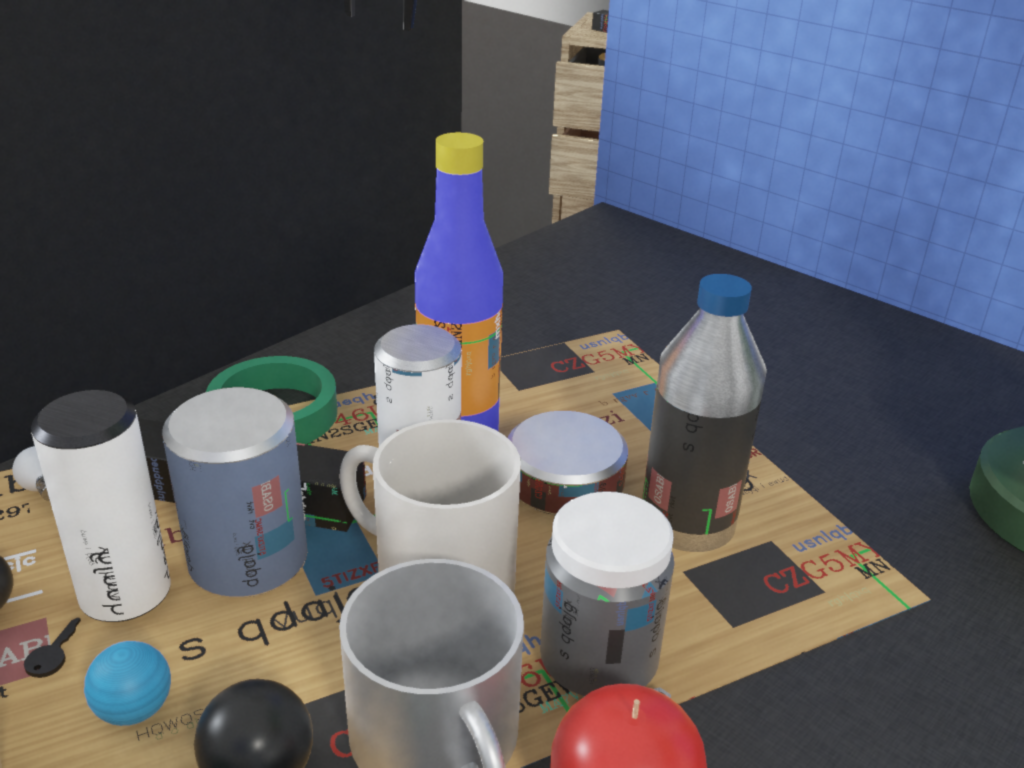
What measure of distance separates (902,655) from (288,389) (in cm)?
49.0

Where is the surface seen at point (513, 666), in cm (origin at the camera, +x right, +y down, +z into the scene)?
(0.1, 13.6, 48.7)

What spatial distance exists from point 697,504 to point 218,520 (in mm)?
293

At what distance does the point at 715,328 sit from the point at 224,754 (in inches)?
13.74

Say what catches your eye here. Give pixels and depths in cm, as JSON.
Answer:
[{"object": "can", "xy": [237, 490], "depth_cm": 56.9}]

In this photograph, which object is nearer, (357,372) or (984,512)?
(984,512)

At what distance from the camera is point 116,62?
0.930 meters

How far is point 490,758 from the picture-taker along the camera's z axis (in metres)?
0.451

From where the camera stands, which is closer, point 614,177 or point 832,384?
point 832,384

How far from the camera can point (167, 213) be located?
1031 mm

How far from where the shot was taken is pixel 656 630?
0.541 meters

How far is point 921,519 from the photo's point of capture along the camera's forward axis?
0.702m

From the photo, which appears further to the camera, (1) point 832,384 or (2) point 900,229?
(2) point 900,229

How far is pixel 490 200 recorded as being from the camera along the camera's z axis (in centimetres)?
361.3

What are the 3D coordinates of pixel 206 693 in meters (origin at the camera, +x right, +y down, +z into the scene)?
(-0.168, 0.170, 0.555)

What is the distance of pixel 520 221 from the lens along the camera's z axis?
3.464 metres

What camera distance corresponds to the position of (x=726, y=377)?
597mm

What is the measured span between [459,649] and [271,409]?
0.579 ft
